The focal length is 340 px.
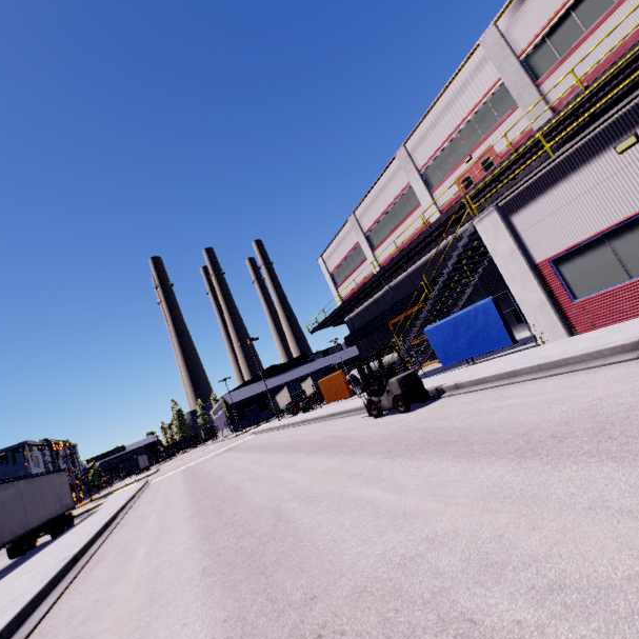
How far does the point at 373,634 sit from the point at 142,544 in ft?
28.2

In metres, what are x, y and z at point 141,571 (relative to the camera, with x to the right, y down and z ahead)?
(-3.42, 4.85, 6.64)

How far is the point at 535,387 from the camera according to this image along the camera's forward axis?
7.30 meters

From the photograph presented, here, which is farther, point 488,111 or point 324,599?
point 488,111

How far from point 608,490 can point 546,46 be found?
2070 cm

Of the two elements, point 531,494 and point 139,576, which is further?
point 139,576

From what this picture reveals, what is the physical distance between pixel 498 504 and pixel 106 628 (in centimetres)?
546

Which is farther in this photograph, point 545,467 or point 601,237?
point 601,237

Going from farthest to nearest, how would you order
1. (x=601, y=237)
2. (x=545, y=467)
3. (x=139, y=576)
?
1. (x=601, y=237)
2. (x=139, y=576)
3. (x=545, y=467)

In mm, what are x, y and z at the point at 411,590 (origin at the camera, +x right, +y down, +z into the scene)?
(780, 2282, 2857)

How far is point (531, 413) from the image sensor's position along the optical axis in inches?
230

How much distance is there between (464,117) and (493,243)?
12444mm

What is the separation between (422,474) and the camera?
207 inches

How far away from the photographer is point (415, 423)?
8917 millimetres

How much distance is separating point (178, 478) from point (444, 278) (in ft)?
73.1

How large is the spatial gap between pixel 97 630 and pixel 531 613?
5.76 metres

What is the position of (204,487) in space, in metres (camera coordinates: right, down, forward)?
(-4.67, 6.88, 13.98)

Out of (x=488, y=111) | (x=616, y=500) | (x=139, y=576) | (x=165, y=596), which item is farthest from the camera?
(x=488, y=111)

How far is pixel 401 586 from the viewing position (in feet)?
9.67

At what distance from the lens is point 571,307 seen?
10.4 m

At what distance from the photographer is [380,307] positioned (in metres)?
31.4

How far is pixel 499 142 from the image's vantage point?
18334mm

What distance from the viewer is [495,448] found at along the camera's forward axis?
16.4 ft
